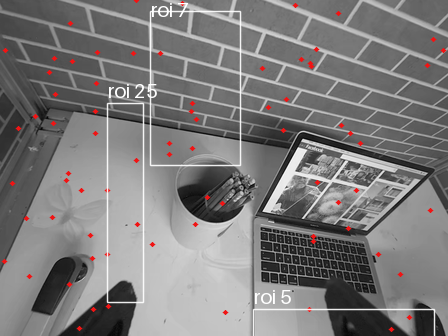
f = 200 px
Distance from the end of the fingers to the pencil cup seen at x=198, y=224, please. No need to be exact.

~7 inches

